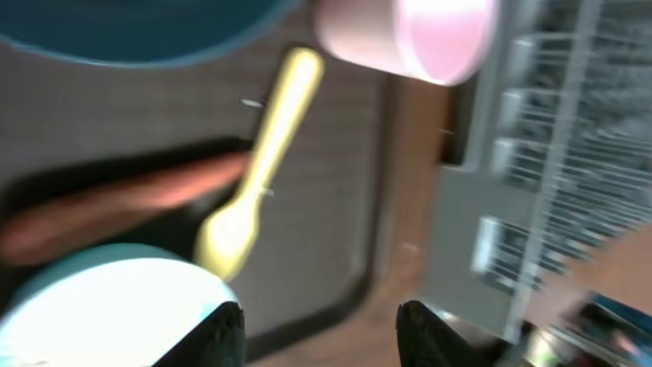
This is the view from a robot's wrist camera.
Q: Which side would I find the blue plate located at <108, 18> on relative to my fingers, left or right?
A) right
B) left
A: B
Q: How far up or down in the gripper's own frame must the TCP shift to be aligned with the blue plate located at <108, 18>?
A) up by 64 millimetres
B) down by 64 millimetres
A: A
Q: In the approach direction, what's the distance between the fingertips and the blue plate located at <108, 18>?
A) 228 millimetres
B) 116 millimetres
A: B
